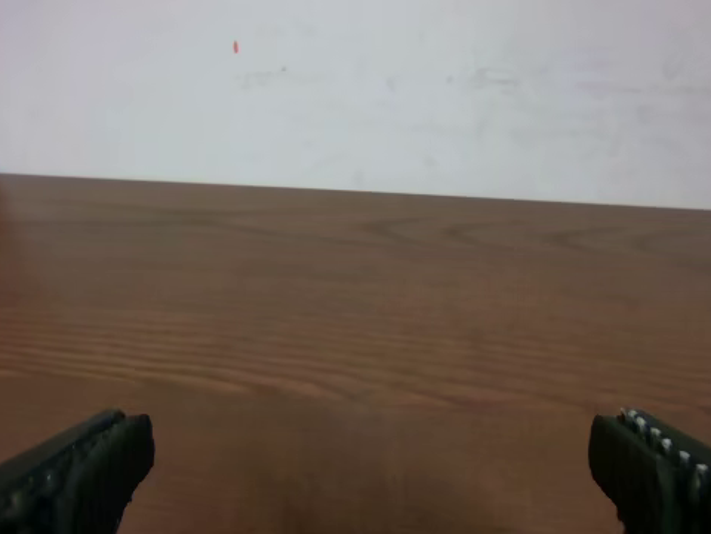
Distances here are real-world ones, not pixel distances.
(1) Let me check the distance from point x=91, y=192 to point x=83, y=138.
Solution: 70 millimetres
(2) Say the depth of point x=390, y=463.
Solution: 280 millimetres
(3) Could you check if point x=91, y=192 is closer to the camera than 800 millimetres? Answer yes or no.
Solution: yes
(4) which one closer to camera, point x=262, y=334 or point x=62, y=155?
Solution: point x=262, y=334
